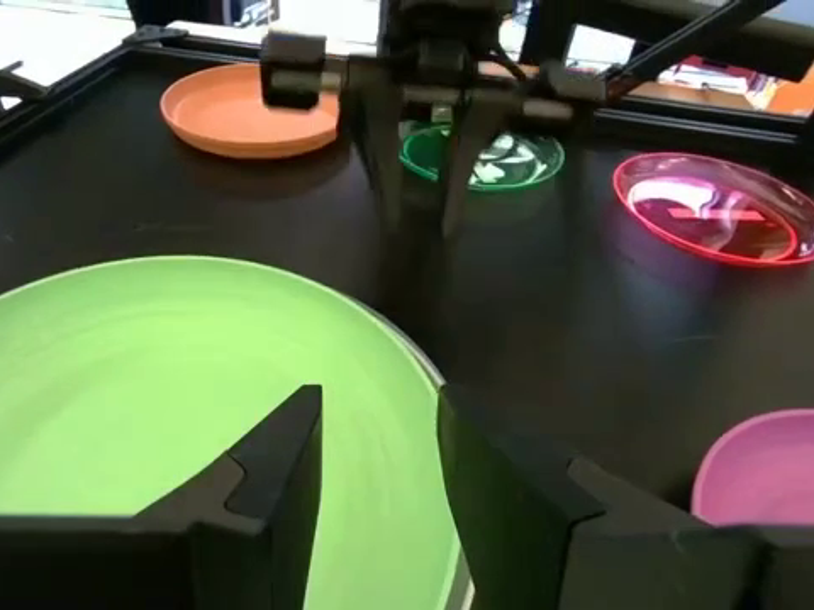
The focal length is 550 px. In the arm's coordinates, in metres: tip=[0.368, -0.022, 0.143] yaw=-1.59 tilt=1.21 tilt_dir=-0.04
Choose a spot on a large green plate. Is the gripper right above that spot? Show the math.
Large green plate: at (60, 405)
Where the gripper would land: below the picture
Error right in the picture ≈ -0.135 m
Error up in the picture ≈ 0.103 m
Picture right, in the arm's axes = (cos(yaw), sin(yaw)) = (cos(-1.59), sin(-1.59)) = (-0.019, -1.000)
Picture up, in the arm's axes = (-sin(yaw), cos(yaw)) = (1.000, -0.019)
Move = error right × picture right + error up × picture up = -0.135 × (-0.019, -1.000) + 0.103 × (1.000, -0.019) = (0.106, 0.133) m
New position = tip + move = (0.368, -0.022) + (0.106, 0.133) = (0.474, 0.111) m
Length of the move = √(0.106² + 0.133²) = 0.170 m
Lined up (within 0.02 m)? 0.170 ≥ 0.02, so no
